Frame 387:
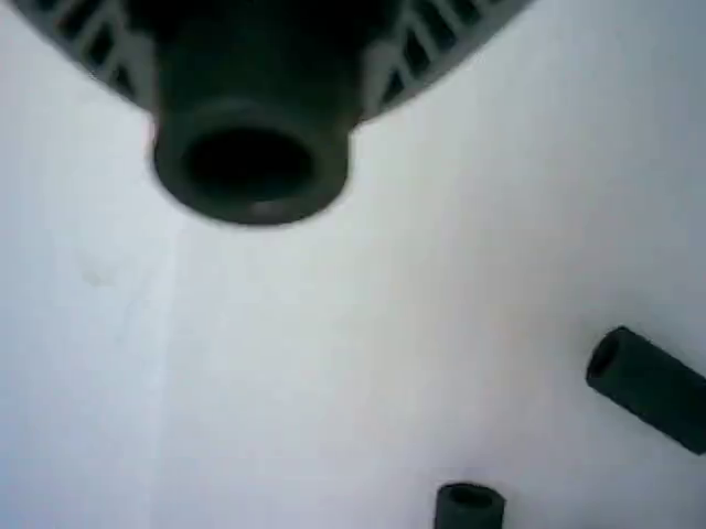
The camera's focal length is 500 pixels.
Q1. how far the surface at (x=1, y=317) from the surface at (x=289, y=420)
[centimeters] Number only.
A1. 17.7

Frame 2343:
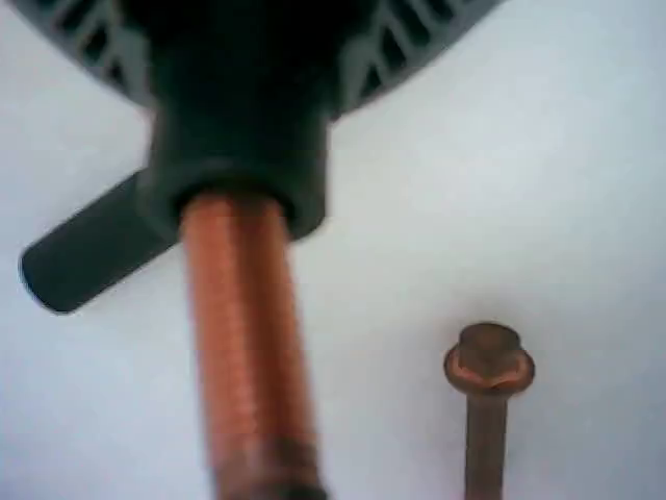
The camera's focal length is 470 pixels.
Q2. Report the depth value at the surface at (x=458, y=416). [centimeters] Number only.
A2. 20.9

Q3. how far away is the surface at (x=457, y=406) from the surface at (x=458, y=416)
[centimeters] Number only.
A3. 0.4

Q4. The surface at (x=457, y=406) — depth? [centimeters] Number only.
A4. 20.9

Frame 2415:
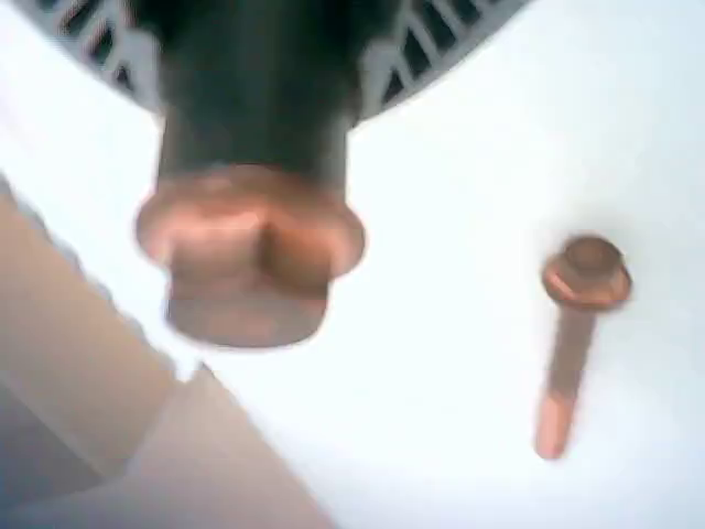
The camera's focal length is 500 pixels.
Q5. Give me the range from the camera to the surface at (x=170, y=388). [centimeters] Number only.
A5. 22.9

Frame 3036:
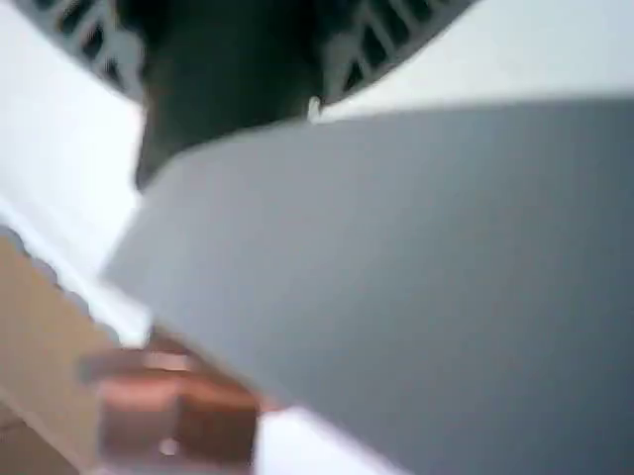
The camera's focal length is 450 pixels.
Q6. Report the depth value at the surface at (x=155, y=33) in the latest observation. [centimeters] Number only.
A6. 8.1

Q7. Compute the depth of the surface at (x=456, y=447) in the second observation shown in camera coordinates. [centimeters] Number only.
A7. 20.7

